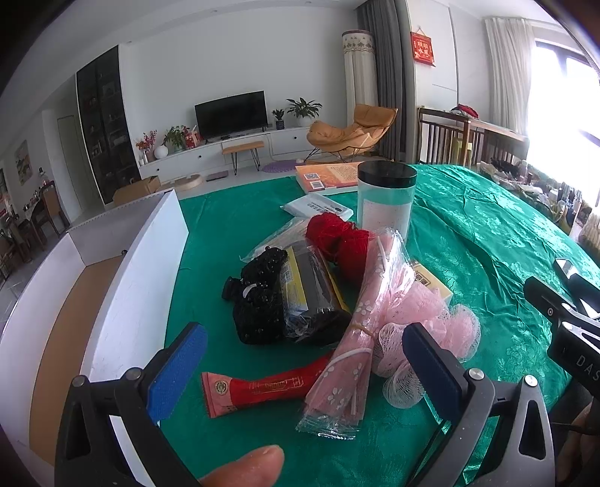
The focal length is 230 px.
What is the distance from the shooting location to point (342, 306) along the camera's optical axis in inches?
7.84

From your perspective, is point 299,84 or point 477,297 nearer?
point 477,297

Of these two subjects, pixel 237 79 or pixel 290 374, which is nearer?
pixel 290 374

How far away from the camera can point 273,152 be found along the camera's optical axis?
8.576 ft

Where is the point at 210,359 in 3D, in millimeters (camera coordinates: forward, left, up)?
(211, 96, -105)

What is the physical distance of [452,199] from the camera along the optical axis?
1.501 ft

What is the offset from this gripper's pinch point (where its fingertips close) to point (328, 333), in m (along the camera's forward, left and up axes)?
(0.071, -0.023, -0.034)

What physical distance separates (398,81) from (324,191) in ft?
7.85

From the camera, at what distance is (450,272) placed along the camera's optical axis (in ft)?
0.91

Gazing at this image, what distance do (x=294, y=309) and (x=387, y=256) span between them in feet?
0.32

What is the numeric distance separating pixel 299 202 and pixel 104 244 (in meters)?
0.44

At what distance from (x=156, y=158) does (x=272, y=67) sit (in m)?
1.91

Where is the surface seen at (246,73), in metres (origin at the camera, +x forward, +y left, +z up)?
(2.077, 0.693, 2.257)

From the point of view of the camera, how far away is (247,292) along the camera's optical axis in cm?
22.9

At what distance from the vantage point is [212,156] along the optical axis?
8.197 feet

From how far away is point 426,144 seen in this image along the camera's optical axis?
2001mm

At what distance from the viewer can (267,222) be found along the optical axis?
42.2 cm

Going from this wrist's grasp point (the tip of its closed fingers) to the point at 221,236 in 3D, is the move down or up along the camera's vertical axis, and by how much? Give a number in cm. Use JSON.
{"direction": "up", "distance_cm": 7.5}

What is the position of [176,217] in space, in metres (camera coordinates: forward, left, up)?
(0.368, 0.228, 0.074)

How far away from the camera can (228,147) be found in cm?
241.5

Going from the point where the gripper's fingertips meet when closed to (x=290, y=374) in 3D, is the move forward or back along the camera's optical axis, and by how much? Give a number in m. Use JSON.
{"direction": "forward", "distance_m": 0.039}

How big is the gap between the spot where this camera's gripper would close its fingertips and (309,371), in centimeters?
6.8

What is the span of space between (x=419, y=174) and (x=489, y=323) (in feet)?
1.75

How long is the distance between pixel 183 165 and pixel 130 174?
0.87 metres

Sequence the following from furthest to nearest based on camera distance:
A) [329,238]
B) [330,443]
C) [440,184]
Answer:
1. [440,184]
2. [329,238]
3. [330,443]

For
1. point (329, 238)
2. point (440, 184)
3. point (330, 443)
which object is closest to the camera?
point (330, 443)
